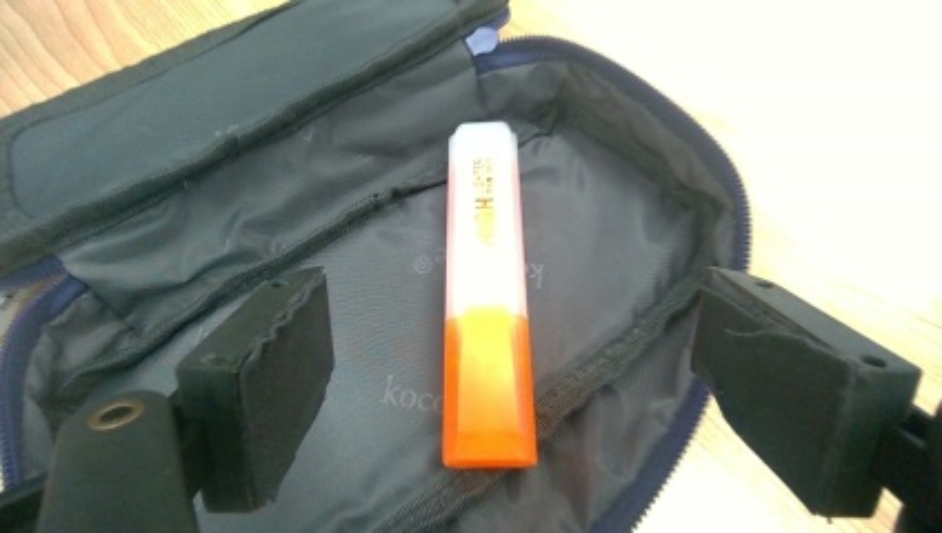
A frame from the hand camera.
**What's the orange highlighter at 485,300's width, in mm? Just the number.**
24

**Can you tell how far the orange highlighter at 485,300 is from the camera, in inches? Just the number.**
5.5

